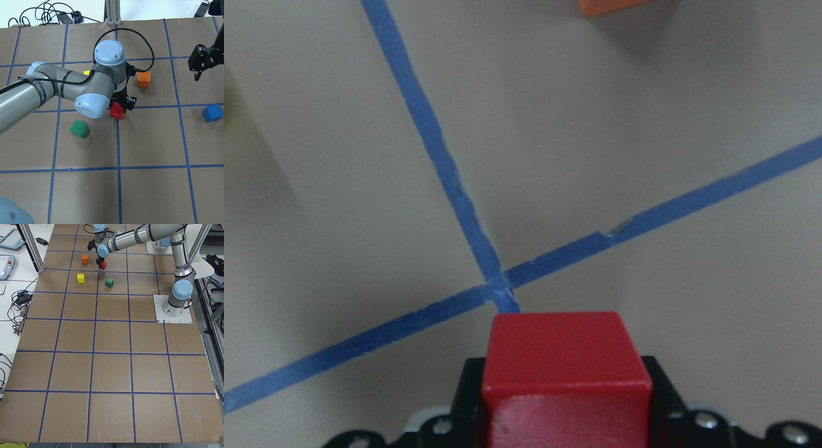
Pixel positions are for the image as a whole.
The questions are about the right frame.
How far away is the red block at pixel x=564, y=374 from the hand's fingertips? 0.030 m.
